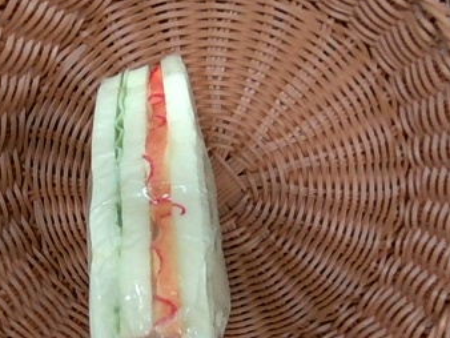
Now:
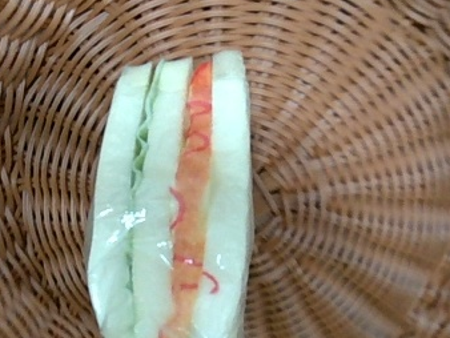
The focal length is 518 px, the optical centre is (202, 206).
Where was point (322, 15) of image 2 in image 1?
[261, 23]
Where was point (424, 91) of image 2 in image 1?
[353, 74]
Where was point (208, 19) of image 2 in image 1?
[168, 39]
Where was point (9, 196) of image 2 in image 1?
[23, 206]
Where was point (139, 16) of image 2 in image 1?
[111, 44]
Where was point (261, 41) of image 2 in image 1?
[213, 51]
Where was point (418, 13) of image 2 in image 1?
[338, 12]
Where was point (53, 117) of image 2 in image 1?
[52, 136]
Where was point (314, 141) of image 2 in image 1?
[268, 127]
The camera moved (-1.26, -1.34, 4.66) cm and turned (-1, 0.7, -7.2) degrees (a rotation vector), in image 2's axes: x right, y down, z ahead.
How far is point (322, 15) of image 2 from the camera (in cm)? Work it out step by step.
In image 1: (261, 23)
Lens distortion: small
Without the rotation = (261, 23) rotated by (1, -0.7, 7.2) degrees = (278, 22)
Disparity in x = 278 - 322 = -44 px
Pixels from centre = 278 - 202 = 76 px
Depth = (focal length × move right - pixels from centre × move ahead) / disparity = (518 × (-1.26) - 76 × 4.66) / (-44) = (-652.68 - 354.16) / (-44) = -1006.84 / (-44) = 22.9 cm
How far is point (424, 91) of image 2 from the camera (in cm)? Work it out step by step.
In image 1: (353, 74)
Lens distortion: small
Without the rotation = (353, 74) rotated by (1, -0.7, 7.2) degrees = (363, 84)
Disparity in x = 363 - 424 = -61 px
Pixels from centre = 363 - 202 = 161 px
Depth = (focal length × move right - pixels from centre × move ahead) / disparity = (518 × (-1.26) - 161 × 4.66) / (-61) = (-652.68 - 750.26) / (-61) = -1402.94 / (-61) = 23.0 cm
